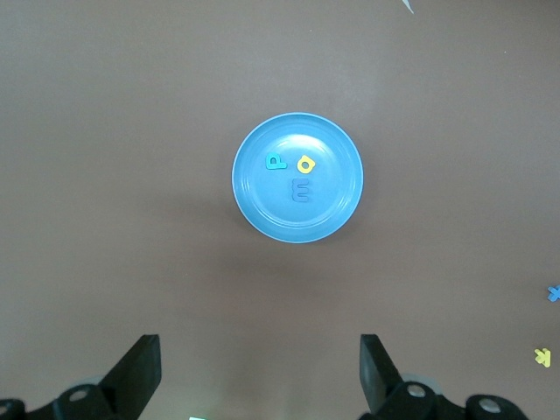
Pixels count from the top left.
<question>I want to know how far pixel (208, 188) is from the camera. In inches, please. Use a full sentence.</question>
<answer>In this image, the depth of pixel (208, 188) is roughly 21 inches.</answer>
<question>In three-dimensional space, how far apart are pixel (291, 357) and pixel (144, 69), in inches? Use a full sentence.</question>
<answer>Pixel (291, 357) and pixel (144, 69) sit about 21 inches from each other.</answer>
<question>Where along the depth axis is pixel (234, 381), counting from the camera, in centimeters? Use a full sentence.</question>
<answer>The camera sees pixel (234, 381) at a depth of 61 centimeters.</answer>
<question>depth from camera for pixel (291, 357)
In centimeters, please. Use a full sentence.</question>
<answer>The camera is separated from pixel (291, 357) by 60 centimeters.</answer>
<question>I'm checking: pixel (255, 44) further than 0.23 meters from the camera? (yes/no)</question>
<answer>Yes</answer>
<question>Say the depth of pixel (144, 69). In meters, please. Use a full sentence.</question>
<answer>From the viewpoint of this photo, pixel (144, 69) is 0.51 meters away.</answer>
